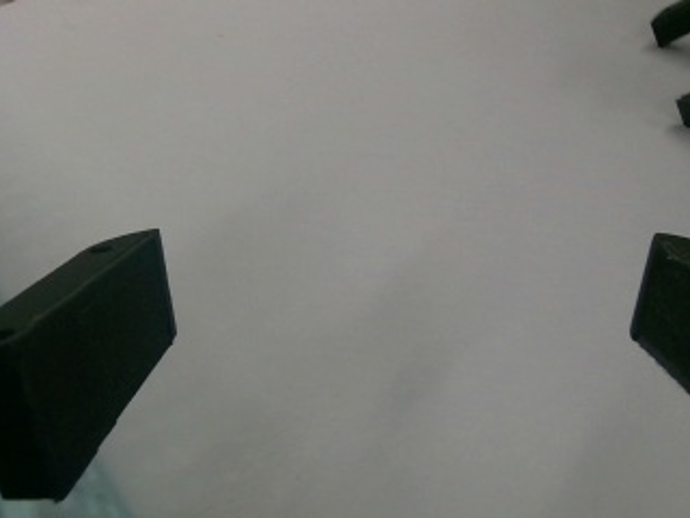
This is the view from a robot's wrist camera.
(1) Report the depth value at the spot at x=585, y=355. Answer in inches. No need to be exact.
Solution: 8 in
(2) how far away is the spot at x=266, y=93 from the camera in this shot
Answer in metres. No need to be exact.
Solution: 0.29 m
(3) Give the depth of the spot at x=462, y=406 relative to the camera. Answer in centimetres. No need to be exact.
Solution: 19 cm
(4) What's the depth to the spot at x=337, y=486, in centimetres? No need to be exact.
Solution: 17 cm
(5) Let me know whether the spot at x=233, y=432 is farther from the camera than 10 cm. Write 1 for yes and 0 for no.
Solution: 1
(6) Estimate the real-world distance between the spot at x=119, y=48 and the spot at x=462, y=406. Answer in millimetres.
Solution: 304 mm
